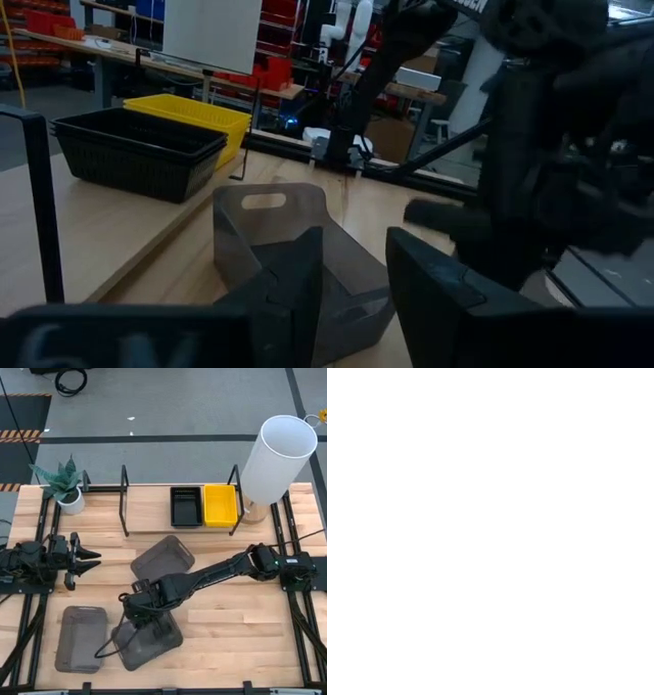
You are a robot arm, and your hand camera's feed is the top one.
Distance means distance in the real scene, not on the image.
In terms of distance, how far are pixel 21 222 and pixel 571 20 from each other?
47.4 centimetres

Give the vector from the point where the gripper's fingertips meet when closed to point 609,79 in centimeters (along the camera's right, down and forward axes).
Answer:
(16.3, -8.5, 9.2)

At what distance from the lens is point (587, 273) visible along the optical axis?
7.810 feet

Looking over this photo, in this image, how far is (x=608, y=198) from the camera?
8.36 inches

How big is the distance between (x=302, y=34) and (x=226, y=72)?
2877mm

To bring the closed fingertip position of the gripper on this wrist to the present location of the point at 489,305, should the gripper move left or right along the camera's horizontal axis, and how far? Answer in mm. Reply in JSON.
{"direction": "right", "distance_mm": 19}

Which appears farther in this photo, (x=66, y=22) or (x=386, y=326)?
(x=66, y=22)

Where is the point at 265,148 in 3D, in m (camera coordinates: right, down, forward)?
(-0.145, -0.088, 0.761)

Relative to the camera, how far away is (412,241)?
0.09 m

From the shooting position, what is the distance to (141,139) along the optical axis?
441mm

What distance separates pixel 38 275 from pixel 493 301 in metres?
0.32

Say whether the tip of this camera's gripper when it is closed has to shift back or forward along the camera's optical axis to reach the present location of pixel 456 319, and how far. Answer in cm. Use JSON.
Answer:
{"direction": "back", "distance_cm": 4.9}

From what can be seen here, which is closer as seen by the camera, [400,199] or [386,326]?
[386,326]

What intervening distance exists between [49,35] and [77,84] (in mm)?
1698

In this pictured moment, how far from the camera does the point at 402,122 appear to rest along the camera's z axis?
8.446ft

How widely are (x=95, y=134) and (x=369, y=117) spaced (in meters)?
0.51

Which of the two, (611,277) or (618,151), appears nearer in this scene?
(618,151)

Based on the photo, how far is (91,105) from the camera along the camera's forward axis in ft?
10.75

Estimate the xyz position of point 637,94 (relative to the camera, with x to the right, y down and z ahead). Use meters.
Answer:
(0.182, -0.055, 0.194)

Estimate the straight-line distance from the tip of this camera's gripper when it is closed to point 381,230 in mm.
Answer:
439

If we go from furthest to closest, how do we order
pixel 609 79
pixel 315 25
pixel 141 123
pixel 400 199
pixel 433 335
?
pixel 315 25
pixel 400 199
pixel 141 123
pixel 609 79
pixel 433 335

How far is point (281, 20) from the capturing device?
10.628 feet

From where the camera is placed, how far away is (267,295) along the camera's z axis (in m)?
0.06

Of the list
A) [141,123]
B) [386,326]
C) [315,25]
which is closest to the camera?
[386,326]

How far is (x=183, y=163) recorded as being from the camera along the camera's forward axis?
344 mm

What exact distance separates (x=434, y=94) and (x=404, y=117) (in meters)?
0.55

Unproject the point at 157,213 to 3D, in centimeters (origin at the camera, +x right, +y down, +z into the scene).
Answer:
(-18.6, 2.8, 35.6)
